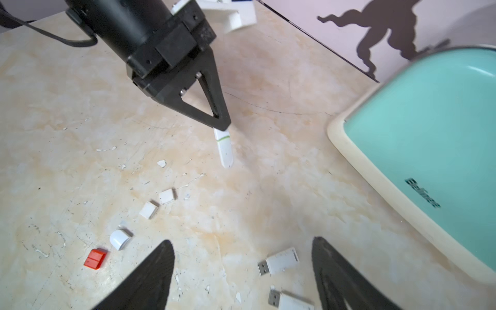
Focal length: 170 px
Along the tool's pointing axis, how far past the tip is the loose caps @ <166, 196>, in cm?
About 13.0cm along the axis.
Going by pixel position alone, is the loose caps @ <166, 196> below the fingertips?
No.
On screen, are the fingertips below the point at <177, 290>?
No.
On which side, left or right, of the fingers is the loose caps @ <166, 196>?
Left, judging by the image.
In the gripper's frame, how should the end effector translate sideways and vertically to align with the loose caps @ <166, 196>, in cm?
It's 10.9cm to the left and 7.7cm down in the gripper's frame.
